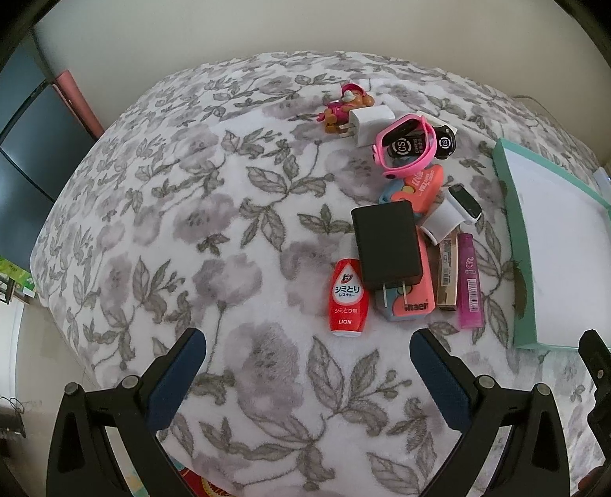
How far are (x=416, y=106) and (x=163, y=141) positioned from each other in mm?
390

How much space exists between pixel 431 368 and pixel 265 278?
0.463 feet

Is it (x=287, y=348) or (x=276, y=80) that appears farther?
(x=276, y=80)

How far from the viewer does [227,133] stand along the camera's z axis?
28.3 centimetres

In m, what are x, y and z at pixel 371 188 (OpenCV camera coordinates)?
(0.062, -0.057, 0.218)

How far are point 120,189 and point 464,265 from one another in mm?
448

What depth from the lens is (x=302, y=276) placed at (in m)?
0.189

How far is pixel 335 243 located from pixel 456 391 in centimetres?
15.0

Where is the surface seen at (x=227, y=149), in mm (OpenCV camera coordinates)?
(-97, -124, 273)

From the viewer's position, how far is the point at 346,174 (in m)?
0.229

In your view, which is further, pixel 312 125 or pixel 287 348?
pixel 312 125

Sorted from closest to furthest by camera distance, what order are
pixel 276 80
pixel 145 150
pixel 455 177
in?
pixel 455 177, pixel 145 150, pixel 276 80

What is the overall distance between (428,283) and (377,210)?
62 mm

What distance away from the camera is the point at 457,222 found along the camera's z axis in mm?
147

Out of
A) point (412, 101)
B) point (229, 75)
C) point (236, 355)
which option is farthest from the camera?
point (229, 75)

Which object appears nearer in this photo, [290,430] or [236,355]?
[290,430]

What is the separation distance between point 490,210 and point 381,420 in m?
0.218

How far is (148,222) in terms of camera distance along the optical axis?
24.3 cm

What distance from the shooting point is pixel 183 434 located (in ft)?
0.450

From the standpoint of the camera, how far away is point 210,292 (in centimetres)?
19.3

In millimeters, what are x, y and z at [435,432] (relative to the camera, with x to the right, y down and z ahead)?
(96, 132, 119)

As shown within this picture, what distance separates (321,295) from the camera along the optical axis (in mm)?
180

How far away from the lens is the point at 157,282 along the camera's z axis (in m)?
0.205
